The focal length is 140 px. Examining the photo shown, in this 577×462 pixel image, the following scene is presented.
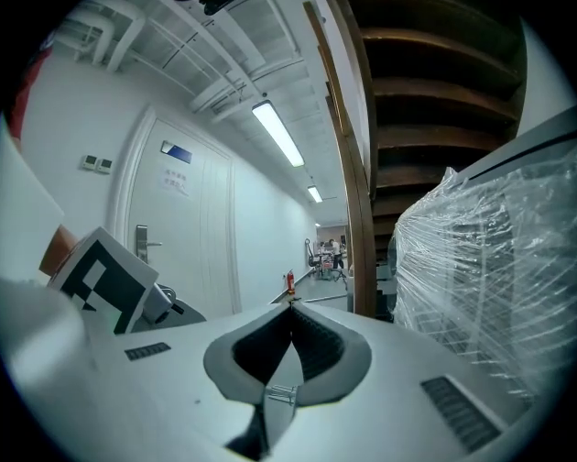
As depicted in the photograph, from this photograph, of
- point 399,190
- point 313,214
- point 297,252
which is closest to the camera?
point 399,190

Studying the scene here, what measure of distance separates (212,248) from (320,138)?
2.406m

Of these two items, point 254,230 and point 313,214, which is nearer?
point 254,230

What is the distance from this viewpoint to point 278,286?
99.16 inches

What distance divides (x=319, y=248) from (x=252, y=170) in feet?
10.053

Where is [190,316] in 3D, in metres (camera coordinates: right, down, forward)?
(-0.129, 0.112, 0.143)

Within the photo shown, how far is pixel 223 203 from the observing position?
1.542m

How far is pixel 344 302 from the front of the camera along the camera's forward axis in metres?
2.219

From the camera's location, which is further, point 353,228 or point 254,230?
point 254,230

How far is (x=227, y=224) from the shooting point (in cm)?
158.1

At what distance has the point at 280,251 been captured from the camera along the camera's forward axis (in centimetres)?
272.2

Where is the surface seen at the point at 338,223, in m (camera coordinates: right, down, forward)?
(1.548, -0.244, 4.140)

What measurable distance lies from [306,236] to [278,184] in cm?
188.7

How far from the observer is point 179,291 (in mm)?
959

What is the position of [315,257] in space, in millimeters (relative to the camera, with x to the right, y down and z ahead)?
(830, 804, 4158)

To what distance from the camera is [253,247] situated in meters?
1.970

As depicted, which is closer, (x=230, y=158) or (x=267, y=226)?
(x=230, y=158)

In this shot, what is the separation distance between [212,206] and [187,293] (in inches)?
35.88

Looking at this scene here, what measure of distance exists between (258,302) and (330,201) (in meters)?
3.578

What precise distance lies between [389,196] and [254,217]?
1749 millimetres

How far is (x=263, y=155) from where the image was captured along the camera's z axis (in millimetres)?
2447

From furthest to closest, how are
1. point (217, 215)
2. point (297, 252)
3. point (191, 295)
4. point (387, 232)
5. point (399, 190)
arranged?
1. point (297, 252)
2. point (217, 215)
3. point (387, 232)
4. point (191, 295)
5. point (399, 190)

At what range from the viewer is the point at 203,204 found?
1.300 metres
